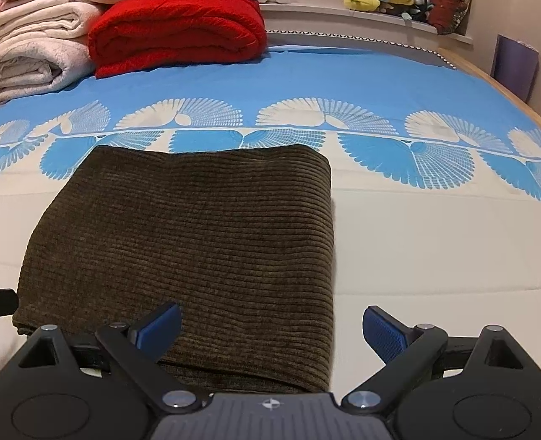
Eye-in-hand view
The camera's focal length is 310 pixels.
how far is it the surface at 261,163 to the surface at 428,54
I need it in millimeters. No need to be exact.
approximately 1301 millimeters
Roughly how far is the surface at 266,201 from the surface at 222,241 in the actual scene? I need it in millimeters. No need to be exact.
approximately 59 millimeters
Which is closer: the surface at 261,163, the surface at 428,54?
the surface at 261,163
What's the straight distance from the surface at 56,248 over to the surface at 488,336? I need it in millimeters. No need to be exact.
approximately 349 millimeters
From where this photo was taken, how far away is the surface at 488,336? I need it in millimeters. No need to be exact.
approximately 72 millimeters
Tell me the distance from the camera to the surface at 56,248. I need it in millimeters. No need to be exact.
approximately 271 millimeters
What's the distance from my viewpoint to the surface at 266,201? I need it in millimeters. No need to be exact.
approximately 313 millimeters
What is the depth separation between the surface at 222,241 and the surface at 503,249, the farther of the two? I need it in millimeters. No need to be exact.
approximately 54 millimeters
